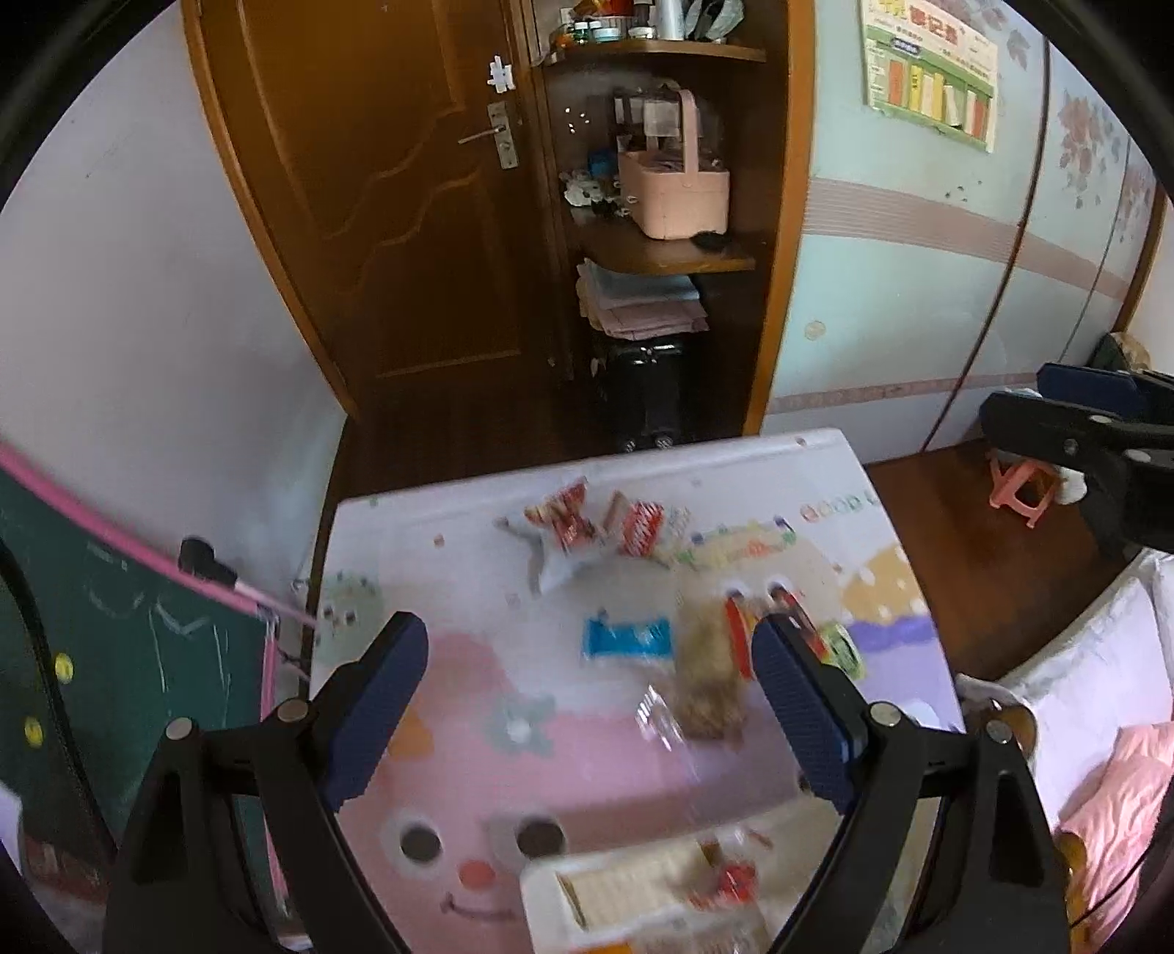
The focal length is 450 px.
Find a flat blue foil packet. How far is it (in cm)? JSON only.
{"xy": [628, 637], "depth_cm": 38.2}
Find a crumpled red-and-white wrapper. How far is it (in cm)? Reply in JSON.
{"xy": [562, 518], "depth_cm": 40.6}
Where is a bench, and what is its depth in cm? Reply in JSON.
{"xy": [456, 742], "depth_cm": 35.3}
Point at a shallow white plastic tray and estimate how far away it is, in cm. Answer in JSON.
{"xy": [547, 885], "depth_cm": 24.4}
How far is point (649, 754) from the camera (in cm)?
33.5
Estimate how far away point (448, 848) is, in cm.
29.4
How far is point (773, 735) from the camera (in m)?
0.328
